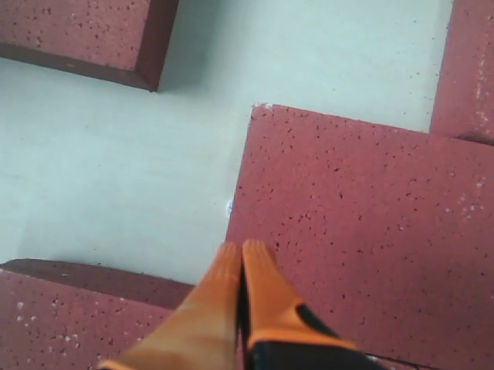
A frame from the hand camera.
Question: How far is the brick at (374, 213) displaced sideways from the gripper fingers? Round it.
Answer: Right: 3 in.

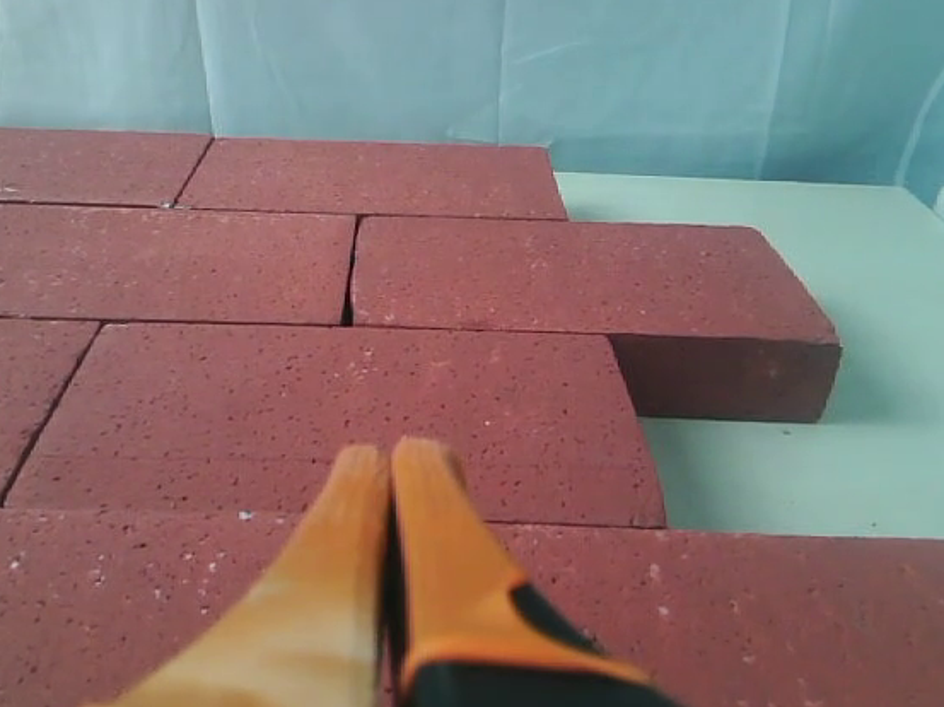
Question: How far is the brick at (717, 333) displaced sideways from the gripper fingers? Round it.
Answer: Right: 6 in.

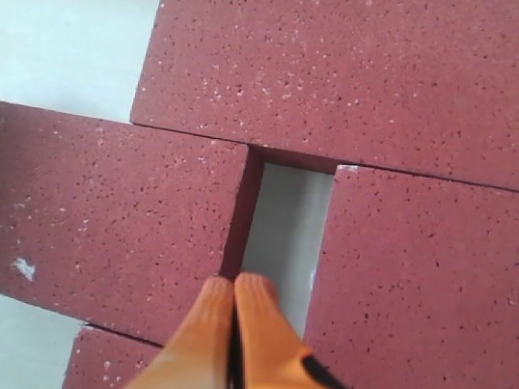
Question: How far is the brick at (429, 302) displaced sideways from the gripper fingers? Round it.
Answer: Right: 4 in.

